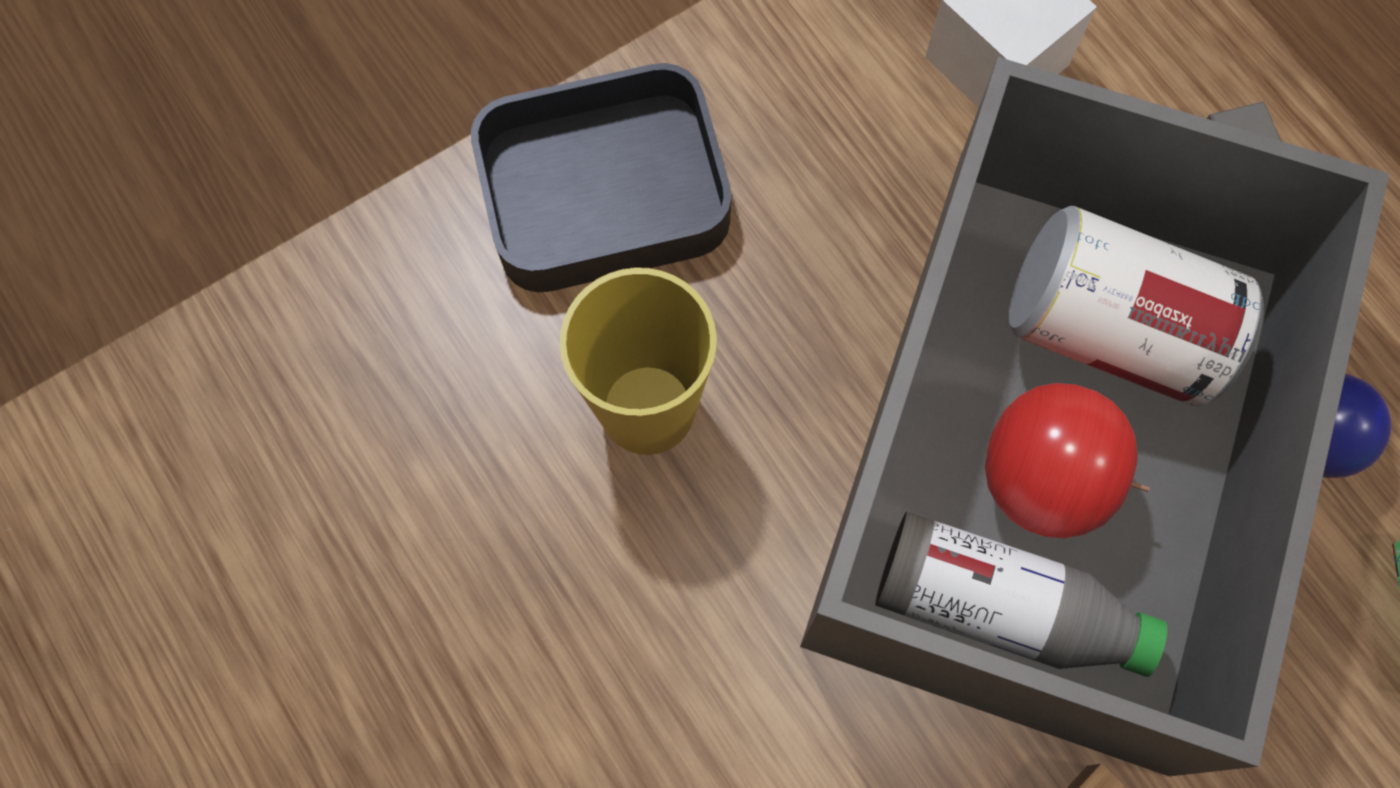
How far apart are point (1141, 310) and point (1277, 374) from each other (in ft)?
0.307

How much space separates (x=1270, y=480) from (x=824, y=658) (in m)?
0.241

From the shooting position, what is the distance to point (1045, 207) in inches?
31.35

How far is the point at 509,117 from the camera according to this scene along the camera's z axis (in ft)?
2.628

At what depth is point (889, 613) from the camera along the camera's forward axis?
2.378 feet

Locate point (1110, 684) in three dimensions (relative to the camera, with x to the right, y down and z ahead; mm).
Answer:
(215, 152, 713)

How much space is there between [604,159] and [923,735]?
0.374m

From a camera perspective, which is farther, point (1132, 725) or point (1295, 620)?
point (1295, 620)

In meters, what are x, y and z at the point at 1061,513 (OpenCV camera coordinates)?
(0.180, 0.060, 0.678)

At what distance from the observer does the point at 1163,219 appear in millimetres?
768

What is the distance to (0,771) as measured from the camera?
70.5 centimetres

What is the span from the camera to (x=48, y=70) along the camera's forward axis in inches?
63.35

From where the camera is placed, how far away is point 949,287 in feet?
2.563

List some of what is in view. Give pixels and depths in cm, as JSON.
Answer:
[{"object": "bottle", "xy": [1013, 600], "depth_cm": 67.6}, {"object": "tray", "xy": [601, 176], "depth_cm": 80.4}]

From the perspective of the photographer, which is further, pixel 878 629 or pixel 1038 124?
pixel 1038 124

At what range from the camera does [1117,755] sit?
69.5cm

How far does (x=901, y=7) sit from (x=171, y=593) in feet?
1.794

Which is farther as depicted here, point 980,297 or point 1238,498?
point 980,297
